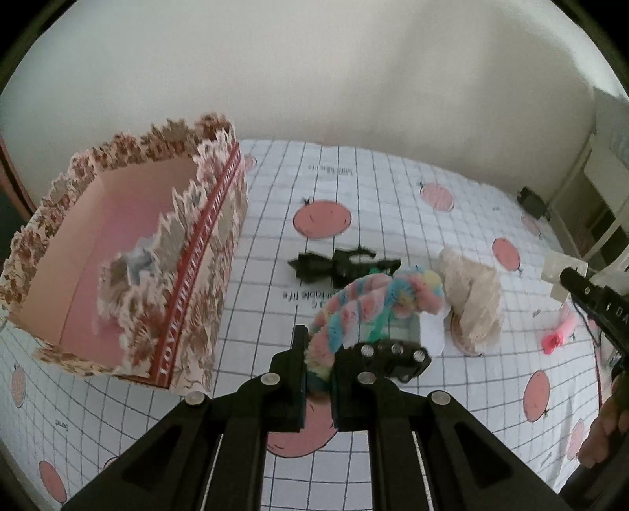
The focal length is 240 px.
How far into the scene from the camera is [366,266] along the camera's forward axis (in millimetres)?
224

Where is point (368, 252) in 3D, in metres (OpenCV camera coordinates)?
(0.056, -0.018, 0.242)

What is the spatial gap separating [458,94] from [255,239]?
0.455m

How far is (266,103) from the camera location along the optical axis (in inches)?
14.88

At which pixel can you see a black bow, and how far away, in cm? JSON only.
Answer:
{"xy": [342, 265], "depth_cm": 21.9}

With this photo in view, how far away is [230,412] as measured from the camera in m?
0.062

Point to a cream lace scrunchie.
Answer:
(472, 303)

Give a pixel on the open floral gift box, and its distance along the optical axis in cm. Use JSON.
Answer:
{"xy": [165, 275], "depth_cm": 11.3}

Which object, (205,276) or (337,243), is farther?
(337,243)

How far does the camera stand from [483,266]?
21.3 centimetres

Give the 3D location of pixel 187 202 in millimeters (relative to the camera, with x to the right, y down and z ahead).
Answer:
(-80, -43, 135)

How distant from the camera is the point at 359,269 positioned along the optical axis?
222 mm

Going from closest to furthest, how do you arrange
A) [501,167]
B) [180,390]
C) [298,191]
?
[180,390] < [298,191] < [501,167]

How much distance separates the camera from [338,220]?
28.5cm

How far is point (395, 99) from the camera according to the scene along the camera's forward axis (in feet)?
1.133

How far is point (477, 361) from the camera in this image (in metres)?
0.198

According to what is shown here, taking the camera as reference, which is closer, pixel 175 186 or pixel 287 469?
pixel 287 469

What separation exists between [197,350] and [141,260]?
8.4 cm

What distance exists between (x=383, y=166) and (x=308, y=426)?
380 mm

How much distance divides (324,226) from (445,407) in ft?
0.791

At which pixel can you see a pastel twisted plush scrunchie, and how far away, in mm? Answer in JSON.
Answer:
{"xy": [370, 303], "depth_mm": 85}

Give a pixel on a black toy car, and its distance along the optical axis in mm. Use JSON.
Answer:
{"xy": [401, 356], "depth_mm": 170}
